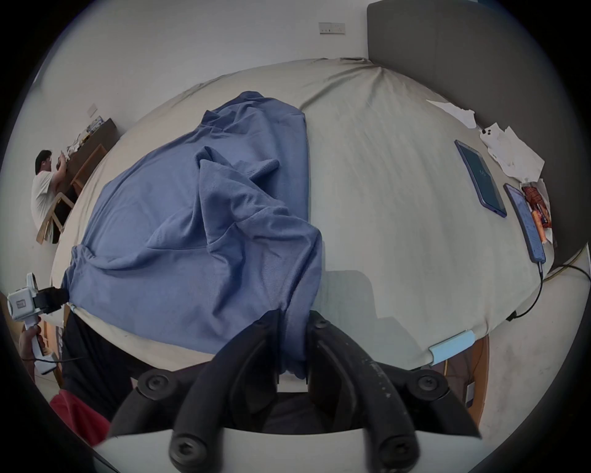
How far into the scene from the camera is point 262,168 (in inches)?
7.43

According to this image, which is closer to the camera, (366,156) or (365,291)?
(365,291)

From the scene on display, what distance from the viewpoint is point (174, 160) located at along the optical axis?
0.256 meters

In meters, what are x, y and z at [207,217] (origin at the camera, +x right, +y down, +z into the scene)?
(-0.087, -0.019, 0.157)

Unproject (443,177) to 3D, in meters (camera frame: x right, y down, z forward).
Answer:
(0.206, -0.083, 0.177)

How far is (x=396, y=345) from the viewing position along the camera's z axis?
0.110 m

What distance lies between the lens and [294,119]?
24.5 centimetres

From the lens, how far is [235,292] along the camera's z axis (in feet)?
0.456

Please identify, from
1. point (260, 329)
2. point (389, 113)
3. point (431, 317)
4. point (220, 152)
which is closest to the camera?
point (260, 329)

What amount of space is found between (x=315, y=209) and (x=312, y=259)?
0.066 m

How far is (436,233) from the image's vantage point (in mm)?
146

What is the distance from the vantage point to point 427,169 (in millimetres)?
186

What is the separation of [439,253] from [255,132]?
0.286 meters

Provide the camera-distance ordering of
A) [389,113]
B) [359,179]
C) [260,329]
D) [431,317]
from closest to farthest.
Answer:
[260,329], [431,317], [359,179], [389,113]

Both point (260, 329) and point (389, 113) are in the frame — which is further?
point (389, 113)

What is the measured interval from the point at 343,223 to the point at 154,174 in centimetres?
34.7

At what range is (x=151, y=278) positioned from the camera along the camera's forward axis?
0.532 feet

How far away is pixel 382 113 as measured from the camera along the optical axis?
10.38 inches

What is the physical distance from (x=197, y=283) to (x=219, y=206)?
0.079m

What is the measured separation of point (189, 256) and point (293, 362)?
149 mm

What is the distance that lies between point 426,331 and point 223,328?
0.575ft

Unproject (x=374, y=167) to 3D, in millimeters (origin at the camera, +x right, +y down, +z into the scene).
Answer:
(98, -86, 193)
